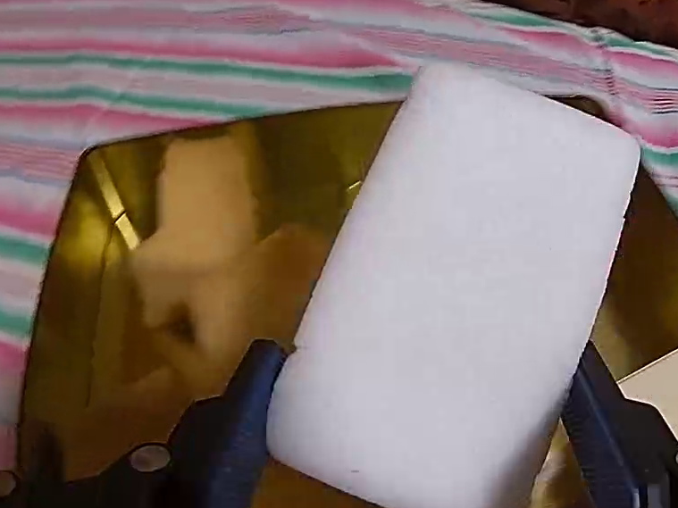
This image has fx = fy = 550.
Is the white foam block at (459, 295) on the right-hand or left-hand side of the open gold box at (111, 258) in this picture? right
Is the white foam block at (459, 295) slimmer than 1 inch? no
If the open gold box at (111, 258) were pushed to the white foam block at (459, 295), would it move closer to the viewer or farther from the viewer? closer
